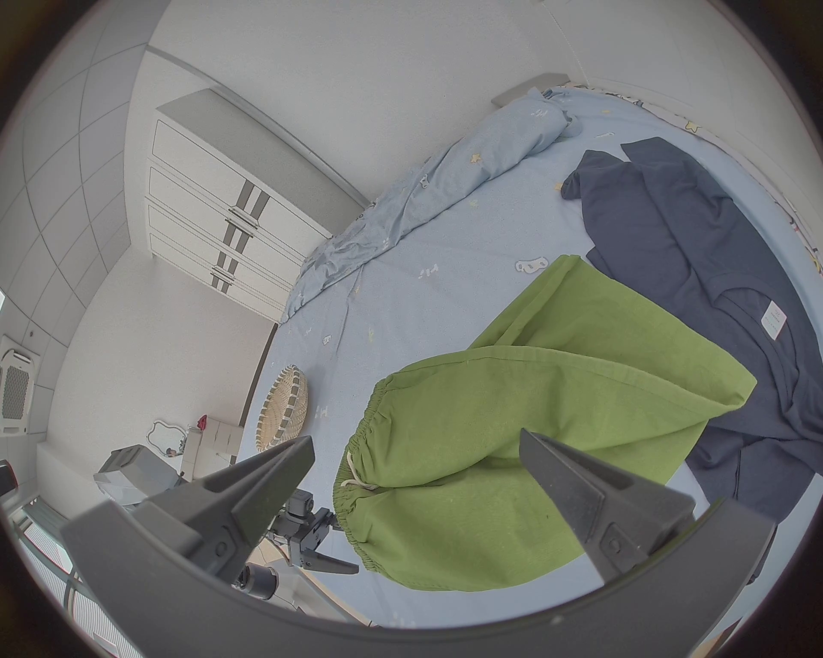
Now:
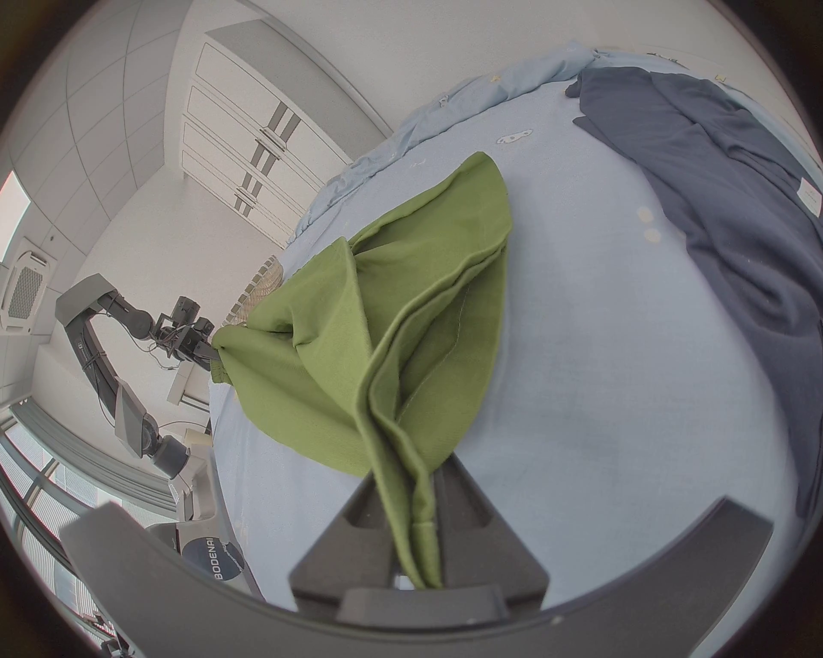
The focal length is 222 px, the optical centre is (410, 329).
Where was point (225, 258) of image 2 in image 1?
[211, 338]
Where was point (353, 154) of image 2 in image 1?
[331, 227]
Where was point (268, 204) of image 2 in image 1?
[247, 280]
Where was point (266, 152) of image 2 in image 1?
[238, 230]
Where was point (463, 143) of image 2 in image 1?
[474, 255]
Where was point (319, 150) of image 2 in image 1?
[294, 224]
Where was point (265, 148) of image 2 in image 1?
[236, 227]
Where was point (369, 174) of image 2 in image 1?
[363, 261]
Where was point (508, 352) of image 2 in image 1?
hidden
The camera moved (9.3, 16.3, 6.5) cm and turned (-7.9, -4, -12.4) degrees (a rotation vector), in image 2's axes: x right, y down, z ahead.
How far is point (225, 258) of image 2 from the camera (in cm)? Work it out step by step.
In image 1: (211, 338)
Lens distortion: too large to triangulate
Depth by eye: about 205.5 cm
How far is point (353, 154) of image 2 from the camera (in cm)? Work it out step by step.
In image 1: (331, 227)
Lens distortion: too large to triangulate
Depth by eye: about 116.1 cm
